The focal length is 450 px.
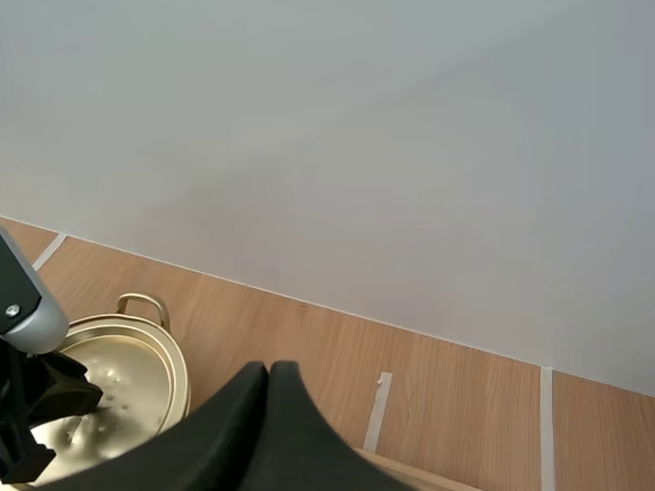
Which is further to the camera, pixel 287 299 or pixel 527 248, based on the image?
pixel 287 299

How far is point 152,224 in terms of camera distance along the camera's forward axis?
0.51 m

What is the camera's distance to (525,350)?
0.47m

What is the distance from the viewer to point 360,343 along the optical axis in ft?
1.61

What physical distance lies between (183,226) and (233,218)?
0.239ft

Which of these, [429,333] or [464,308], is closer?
[464,308]

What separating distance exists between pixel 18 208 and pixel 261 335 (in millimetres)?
373

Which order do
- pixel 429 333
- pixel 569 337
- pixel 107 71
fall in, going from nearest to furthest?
pixel 107 71
pixel 569 337
pixel 429 333

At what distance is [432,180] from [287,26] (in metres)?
0.15

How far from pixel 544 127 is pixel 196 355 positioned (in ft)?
1.28

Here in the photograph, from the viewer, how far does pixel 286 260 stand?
478mm

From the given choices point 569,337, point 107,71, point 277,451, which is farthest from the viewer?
point 569,337

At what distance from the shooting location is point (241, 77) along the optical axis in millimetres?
328

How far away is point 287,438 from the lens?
0.07 m

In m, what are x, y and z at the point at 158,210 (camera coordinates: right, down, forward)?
(-0.184, -0.038, 0.482)

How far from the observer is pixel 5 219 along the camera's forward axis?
601mm

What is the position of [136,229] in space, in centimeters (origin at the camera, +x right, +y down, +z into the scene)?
(-22.7, -1.9, 52.4)

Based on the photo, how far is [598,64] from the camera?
0.25 meters

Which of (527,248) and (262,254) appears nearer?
(527,248)

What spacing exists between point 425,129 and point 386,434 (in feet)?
0.94

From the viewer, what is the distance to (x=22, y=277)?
0.785ft

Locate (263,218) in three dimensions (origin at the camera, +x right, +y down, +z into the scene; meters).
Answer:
(-0.062, -0.027, 0.437)

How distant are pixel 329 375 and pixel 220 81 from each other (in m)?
0.30
